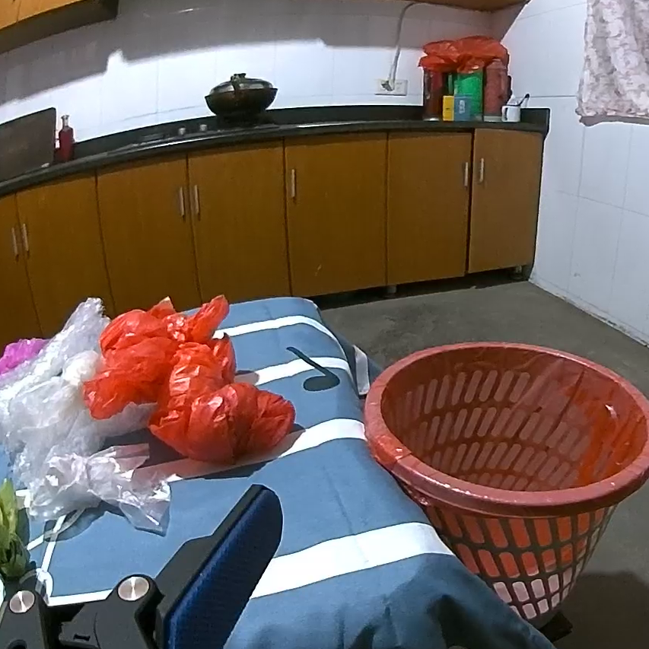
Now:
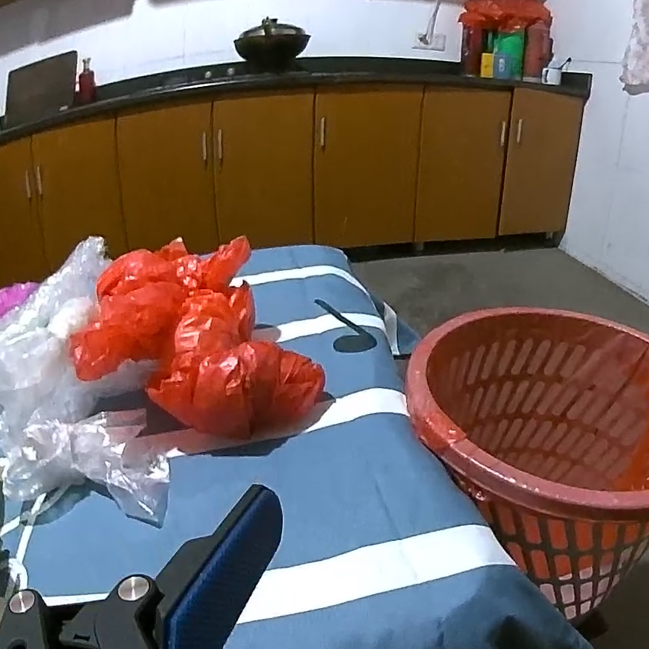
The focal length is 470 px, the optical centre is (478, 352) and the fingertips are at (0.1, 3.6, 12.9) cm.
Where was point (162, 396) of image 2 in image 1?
[161, 430]
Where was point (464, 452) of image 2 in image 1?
[409, 465]
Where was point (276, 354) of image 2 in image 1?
[253, 393]
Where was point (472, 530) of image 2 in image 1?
[414, 526]
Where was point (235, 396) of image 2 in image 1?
[221, 428]
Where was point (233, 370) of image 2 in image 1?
[218, 407]
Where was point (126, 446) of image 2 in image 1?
[133, 472]
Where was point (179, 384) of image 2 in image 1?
[176, 420]
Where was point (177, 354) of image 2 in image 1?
[172, 396]
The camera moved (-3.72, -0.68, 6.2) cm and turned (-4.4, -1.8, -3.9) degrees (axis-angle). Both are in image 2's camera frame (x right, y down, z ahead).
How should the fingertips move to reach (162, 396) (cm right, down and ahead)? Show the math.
Same point in image 1: (161, 430)
Lens distortion: too large to triangulate
Estimated depth: about 24.8 cm
Right of the camera: about -20.0 cm
Down from the camera: about 2.8 cm
From the fingertips = (right, down, depth) - fingertips = (-20.0, 2.8, 24.8) - (0.1, 3.6, 12.9) = (-20.1, -0.8, 11.9) cm
If I closed now, would that point be between the fingertips? no
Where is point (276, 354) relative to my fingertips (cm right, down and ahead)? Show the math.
Same point in image 1: (253, 393)
Lens distortion: too large to triangulate
Estimated depth: about 28.4 cm
Right of the camera: about -13.0 cm
Down from the camera: about 0.1 cm
From the fingertips = (right, down, depth) - fingertips = (-13.0, 0.1, 28.4) - (0.1, 3.6, 12.9) = (-13.1, -3.5, 15.5) cm
If I closed now, would that point be between the fingertips? no
